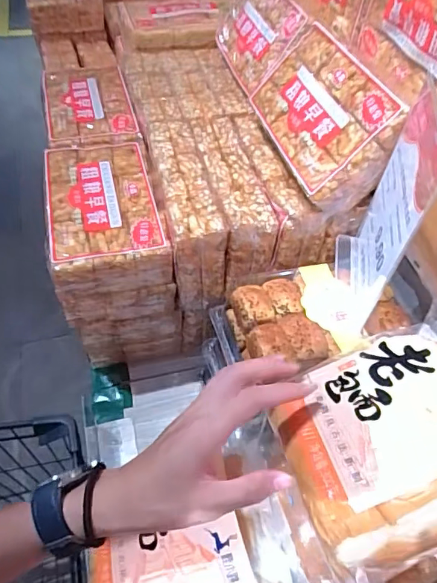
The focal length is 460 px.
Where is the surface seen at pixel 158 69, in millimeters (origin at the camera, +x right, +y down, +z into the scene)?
(-101, -374, 756)

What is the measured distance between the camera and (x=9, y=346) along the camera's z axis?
185.9cm

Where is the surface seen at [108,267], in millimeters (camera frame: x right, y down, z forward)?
(-126, -28, 524)

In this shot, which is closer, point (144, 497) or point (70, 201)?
point (144, 497)

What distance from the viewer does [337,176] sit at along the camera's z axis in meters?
0.500

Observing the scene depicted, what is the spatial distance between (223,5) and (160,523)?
88.5 centimetres

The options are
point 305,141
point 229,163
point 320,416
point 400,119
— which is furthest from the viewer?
point 229,163

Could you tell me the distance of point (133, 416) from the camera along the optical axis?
659 mm

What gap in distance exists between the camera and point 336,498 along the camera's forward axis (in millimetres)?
333

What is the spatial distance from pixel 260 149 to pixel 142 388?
0.387m

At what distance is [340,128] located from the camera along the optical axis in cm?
50.8

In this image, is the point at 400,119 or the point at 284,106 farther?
the point at 284,106

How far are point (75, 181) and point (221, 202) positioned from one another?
0.201 m

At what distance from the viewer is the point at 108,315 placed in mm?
593

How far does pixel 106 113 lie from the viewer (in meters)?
0.703

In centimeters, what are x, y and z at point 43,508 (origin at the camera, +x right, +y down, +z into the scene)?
(-13.1, 16.2, 34.8)

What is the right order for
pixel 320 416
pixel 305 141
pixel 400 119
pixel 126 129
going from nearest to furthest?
1. pixel 320 416
2. pixel 400 119
3. pixel 305 141
4. pixel 126 129

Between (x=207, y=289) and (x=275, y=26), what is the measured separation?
396 millimetres

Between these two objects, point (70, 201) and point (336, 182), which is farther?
point (70, 201)

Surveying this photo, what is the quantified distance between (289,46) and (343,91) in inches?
5.75

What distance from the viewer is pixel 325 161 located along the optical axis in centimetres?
51.8

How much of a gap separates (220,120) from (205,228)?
8.89 inches

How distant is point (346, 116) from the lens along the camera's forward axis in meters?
0.504
